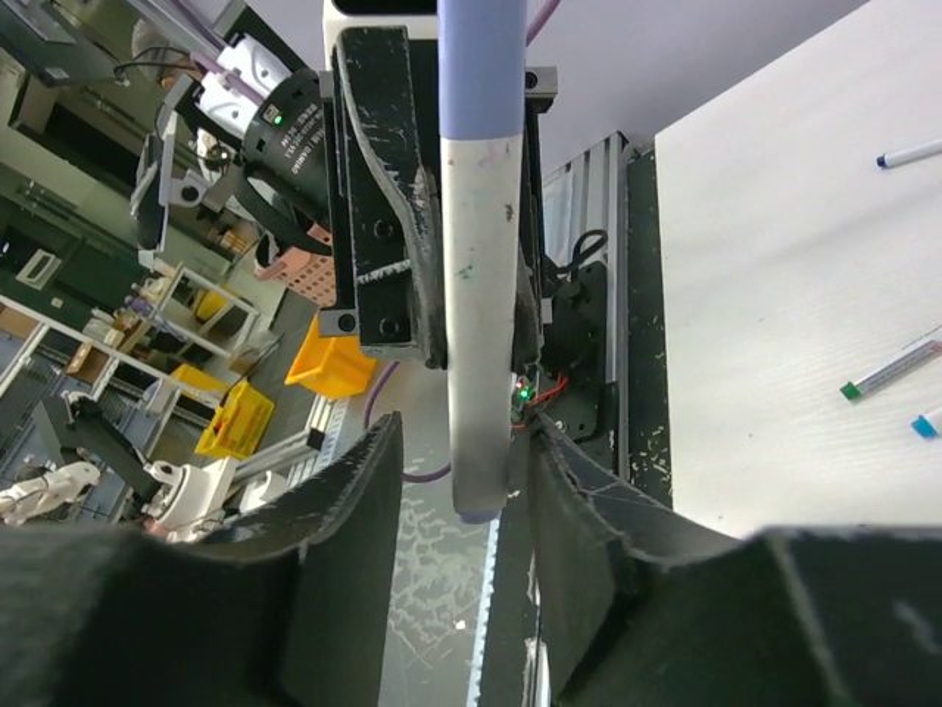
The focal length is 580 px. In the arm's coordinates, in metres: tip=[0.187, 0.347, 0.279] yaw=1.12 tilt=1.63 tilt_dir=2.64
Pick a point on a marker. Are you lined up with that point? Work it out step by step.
Marker: at (885, 161)
Spot straight below the gripper: (821, 650)
Offset right in the image ~ 0.165 m
Offset up in the image ~ 0.288 m
Image right, in the arm's axes = (cos(yaw), sin(yaw)) = (cos(1.12), sin(1.12)) = (0.436, 0.900)
Image up, in the arm's axes = (-sin(yaw), cos(yaw)) = (-0.900, 0.436)
Move = offset right * image right + offset up * image up = 0.165 * (0.436, 0.900) + 0.288 * (-0.900, 0.436) = (-0.187, 0.274) m
New position = tip + move = (0.187, 0.347) + (-0.187, 0.274) = (0.000, 0.621) m
Length of the move = sqrt((-0.187)**2 + 0.274**2) = 0.332 m
Lined up (within 0.02 m)? 0.332 >= 0.02, so no
